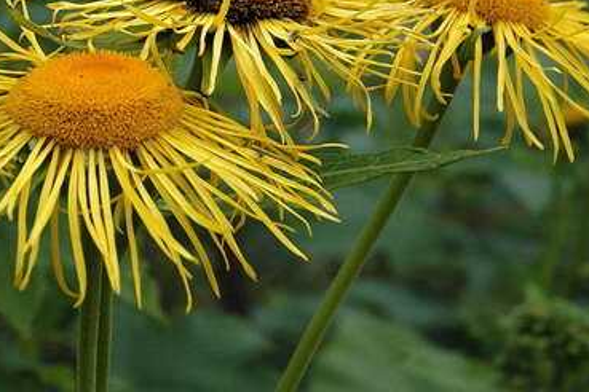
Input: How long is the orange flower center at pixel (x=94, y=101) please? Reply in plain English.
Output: Best guess, 0.028m.
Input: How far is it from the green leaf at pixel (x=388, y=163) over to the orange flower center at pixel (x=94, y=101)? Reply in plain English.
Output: Around 0.050m, point to point.
